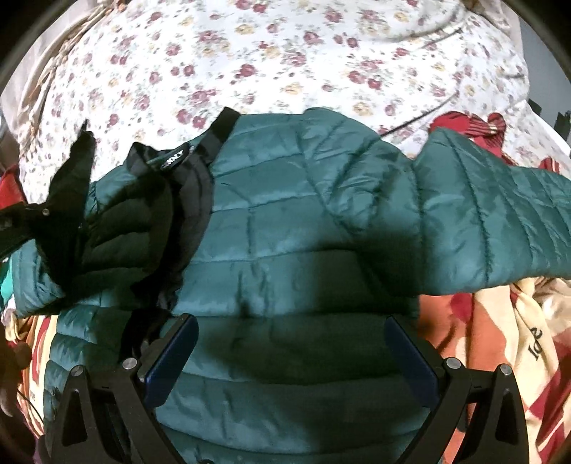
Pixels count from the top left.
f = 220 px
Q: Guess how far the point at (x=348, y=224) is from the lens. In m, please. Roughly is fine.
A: 0.16 metres
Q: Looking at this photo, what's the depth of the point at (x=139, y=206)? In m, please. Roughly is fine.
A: 0.23 metres
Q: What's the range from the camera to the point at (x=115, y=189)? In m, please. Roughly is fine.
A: 0.24 metres
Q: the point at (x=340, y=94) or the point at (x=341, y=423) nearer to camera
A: the point at (x=341, y=423)
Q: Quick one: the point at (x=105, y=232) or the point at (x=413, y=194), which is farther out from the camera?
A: the point at (x=105, y=232)
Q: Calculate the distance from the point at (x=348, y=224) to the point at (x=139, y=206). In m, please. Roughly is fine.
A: 0.25 metres
